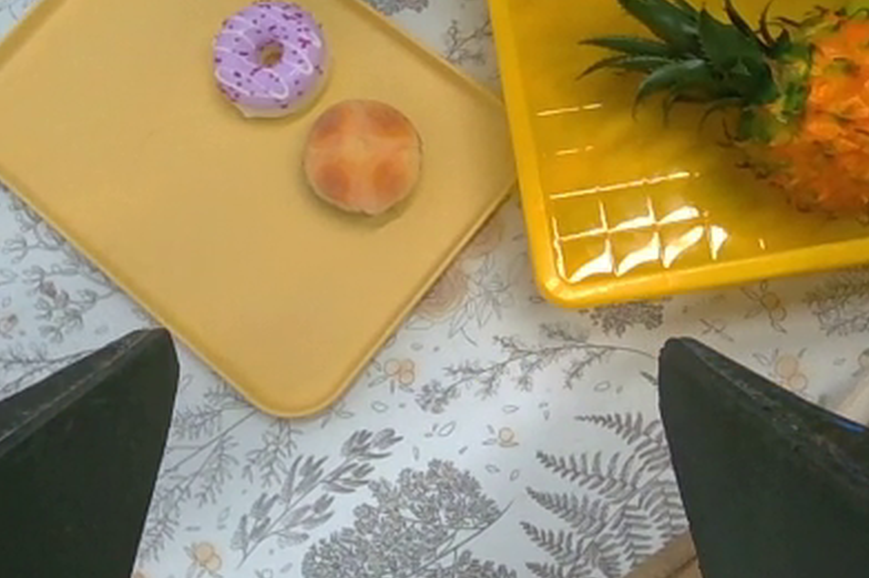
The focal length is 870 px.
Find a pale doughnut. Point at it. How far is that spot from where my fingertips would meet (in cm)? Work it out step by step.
Where the fingertips would meet: pixel (413, 354), depth ≈ 14.9 cm
Pale doughnut: pixel (362, 160), depth ≈ 47.3 cm
Ahead = object depth − fingertip depth = 47.3 − 14.9 = 32.4 cm
Right of the fingertips ≈ -3.1 cm
Down from the fingertips ≈ -6.6 cm
Straight-line distance = √(ahead² + right² + down²) = √(32.4² + (-3.1)² + (-6.6)²) = 33.2 cm
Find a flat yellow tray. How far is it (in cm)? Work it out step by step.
Position in the image: (154, 200)
Opposite edges: (113, 283), (359, 1)
Size in the image = √((359 − 113)² + (283 − 1)²) = 374 px
Actual size ≈ 22.4 cm
Depth = focal length × actual size / size in the image = 870 × 22.4 / 374 = 52.1 cm
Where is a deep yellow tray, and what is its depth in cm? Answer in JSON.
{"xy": [617, 255], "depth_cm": 48.7}
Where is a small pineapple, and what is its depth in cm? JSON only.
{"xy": [839, 109], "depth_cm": 40.5}
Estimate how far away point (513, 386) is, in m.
0.48
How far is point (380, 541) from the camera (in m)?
0.46
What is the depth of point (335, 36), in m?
0.53
